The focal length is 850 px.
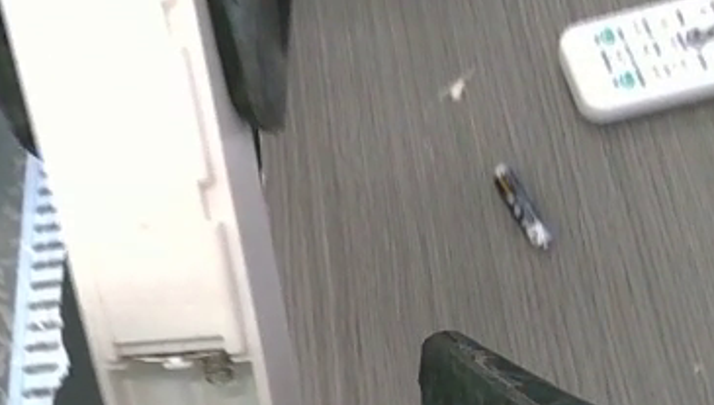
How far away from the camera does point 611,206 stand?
405mm

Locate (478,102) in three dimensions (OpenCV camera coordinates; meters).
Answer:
(0.056, -0.048, 0.435)

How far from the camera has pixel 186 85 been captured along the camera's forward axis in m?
0.115

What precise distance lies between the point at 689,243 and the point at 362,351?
0.146 meters

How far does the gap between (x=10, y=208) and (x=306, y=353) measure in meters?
0.180

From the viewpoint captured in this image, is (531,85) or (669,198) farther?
(531,85)

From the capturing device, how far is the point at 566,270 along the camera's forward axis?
1.287ft

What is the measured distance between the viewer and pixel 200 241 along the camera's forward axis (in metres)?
0.122

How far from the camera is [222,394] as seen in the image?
0.131 metres

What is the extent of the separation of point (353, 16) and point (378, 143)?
0.265 feet

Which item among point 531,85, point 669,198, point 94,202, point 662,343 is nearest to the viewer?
point 94,202

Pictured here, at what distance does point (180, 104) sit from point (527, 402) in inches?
2.34

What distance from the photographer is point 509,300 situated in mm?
388

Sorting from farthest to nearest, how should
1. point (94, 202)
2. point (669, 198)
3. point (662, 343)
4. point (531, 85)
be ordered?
point (531, 85), point (669, 198), point (662, 343), point (94, 202)

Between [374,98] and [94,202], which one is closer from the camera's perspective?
[94,202]

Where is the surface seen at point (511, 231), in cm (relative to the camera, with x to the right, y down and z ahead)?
(6.7, 1.4, 40.3)

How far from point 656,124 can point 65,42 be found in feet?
1.155

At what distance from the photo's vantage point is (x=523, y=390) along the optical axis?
4.47 inches

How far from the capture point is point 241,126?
0.130 meters

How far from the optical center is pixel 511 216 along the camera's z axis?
16.01 inches

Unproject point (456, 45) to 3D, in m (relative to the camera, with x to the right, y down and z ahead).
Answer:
(0.047, -0.079, 0.451)

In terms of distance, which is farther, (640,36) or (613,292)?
(640,36)

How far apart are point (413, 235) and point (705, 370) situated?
0.425ft
